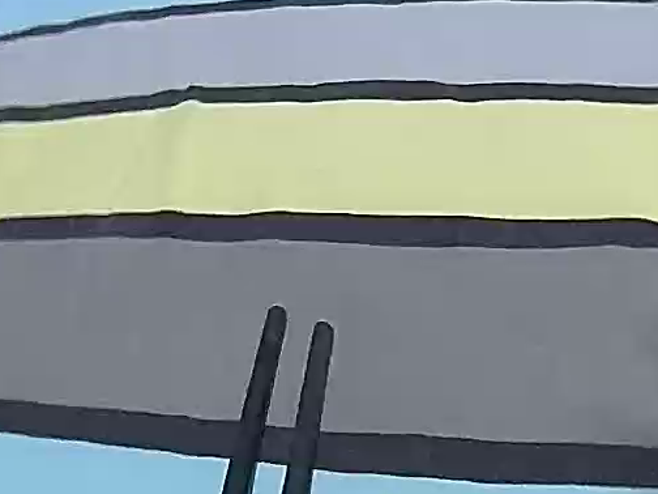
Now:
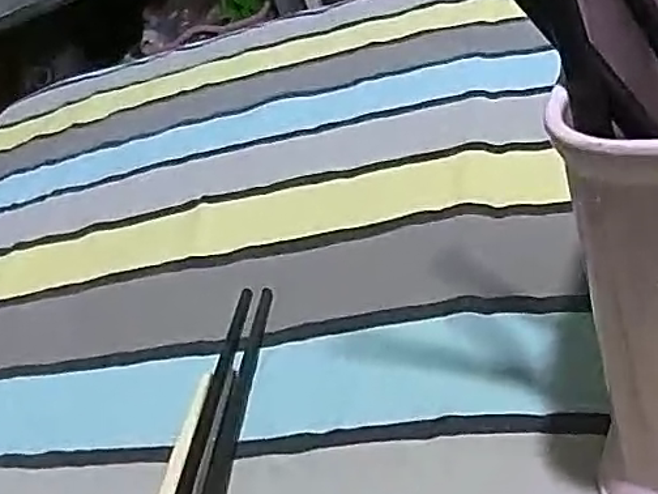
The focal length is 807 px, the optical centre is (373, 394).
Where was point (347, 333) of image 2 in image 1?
[507, 485]
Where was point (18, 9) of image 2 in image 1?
out of view
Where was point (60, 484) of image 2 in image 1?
out of view
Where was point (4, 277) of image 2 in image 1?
out of view
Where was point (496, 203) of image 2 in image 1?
out of view
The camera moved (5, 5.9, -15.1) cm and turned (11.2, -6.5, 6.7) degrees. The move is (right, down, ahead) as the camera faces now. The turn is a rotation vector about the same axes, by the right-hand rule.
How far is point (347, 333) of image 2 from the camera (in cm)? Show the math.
Match in image 1: (507, 485)
Lens distortion: small
Corrected for the turn = (507, 485) rotated by (-11.2, 6.5, -6.7) degrees = (631, 632)
Disparity in y = 632 − 333 = 299 px
Pixels from centre = 632 − 394 = 238 px
Depth = (focal length × move down − pixels from centre × move ahead) / disparity = (807 × 5.9 − 238 × (-15.1)) / 299 = (4761.3 − (-3593.8)) / 299 = 8355.1 / 299 = 27.9 cm
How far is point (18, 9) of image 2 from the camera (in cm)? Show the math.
Match in image 1: out of view, so can't triangulate
Depth by eye ≈ 114.2 cm
